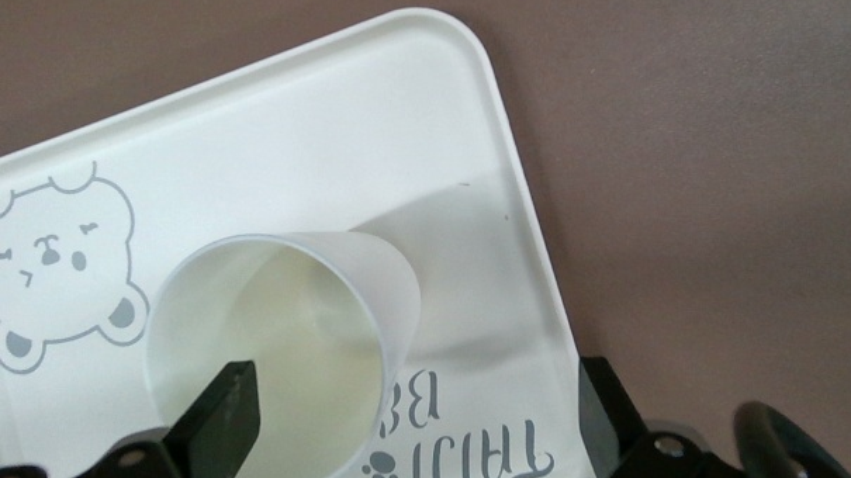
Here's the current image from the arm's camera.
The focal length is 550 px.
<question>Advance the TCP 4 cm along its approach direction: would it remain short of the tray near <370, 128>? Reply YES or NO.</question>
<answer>YES</answer>
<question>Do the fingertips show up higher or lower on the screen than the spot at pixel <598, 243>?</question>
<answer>Lower</answer>
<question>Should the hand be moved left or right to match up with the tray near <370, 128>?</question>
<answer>Left</answer>
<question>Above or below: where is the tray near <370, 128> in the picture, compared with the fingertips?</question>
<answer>Above</answer>
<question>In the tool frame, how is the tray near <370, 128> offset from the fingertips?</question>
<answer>2.4 cm to the left, then 6.9 cm up, then 7.9 cm forward</answer>
